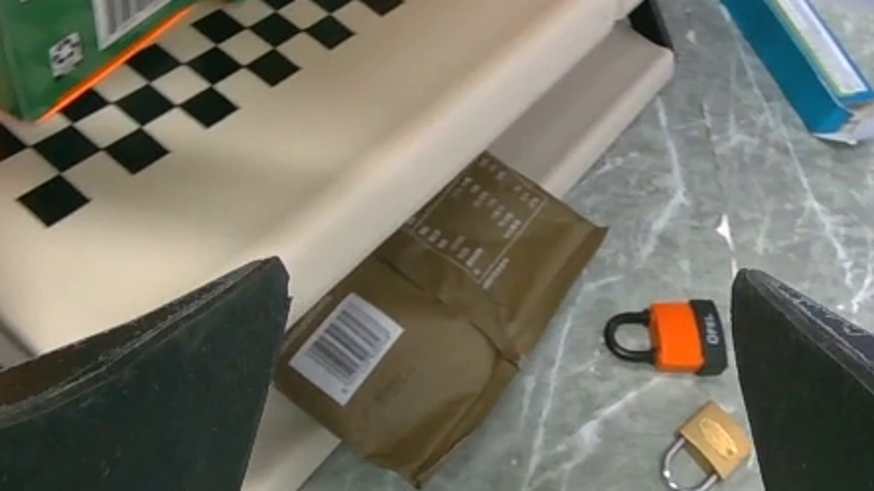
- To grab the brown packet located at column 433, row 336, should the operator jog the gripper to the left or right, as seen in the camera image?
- left
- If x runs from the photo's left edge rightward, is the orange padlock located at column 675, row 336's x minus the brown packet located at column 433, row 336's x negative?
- no
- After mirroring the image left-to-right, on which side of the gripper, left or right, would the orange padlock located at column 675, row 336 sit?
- left
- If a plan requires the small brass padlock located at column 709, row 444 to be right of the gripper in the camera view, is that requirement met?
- yes
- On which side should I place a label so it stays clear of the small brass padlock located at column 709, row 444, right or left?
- left
